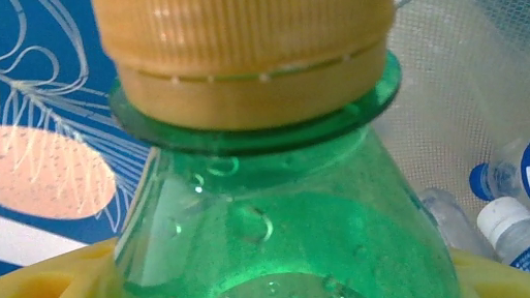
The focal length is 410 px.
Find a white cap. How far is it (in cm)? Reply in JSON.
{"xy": [501, 212], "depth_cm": 24.7}
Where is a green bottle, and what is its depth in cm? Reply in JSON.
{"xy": [277, 242], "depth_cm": 6.3}
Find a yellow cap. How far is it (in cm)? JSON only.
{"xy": [245, 5], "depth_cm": 5.7}
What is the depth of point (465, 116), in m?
0.276
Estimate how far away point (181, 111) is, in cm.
6.4
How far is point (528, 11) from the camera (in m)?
0.208
